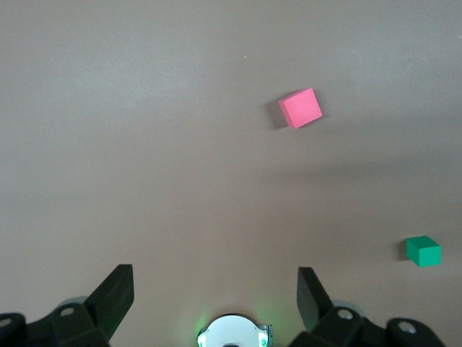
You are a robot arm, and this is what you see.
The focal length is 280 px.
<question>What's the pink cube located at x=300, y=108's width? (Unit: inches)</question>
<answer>I'd say 2.6 inches.</answer>
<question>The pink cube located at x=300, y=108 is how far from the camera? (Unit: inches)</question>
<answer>Its depth is about 21.3 inches.</answer>
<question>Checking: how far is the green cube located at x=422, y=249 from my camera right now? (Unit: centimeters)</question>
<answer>About 63.3 centimeters from the camera.</answer>
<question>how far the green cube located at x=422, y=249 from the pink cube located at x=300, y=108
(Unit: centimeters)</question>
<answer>Close to 43.6 centimeters.</answer>
